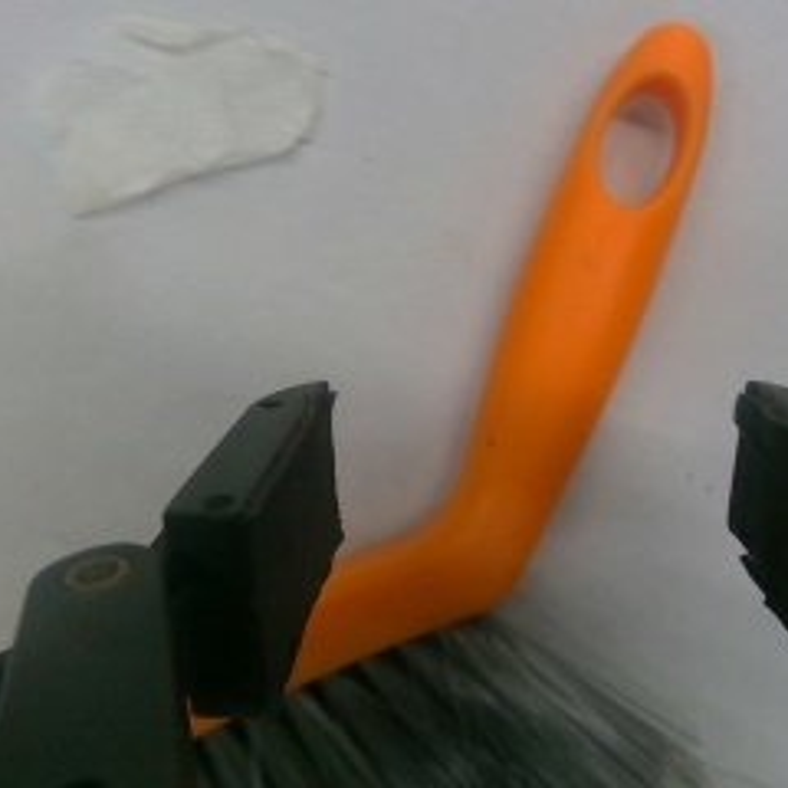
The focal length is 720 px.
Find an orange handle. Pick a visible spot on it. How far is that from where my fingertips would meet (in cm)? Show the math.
Where the fingertips would meet: pixel (528, 434), depth ≈ 11.2 cm
Orange handle: pixel (435, 576), depth ≈ 13.2 cm
Forward = object depth - fingertip depth = 13.2 - 11.2 = 2.0 cm
Right of the fingertips ≈ -1.6 cm
Down from the fingertips ≈ 2.7 cm
Straight-line distance = sqrt(forward^2 + right^2 + down^2) = sqrt(2.0^2 + (-1.6)^2 + 2.7^2) = 3.7 cm
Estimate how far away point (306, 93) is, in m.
0.144
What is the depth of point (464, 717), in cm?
14.5
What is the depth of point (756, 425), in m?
0.094
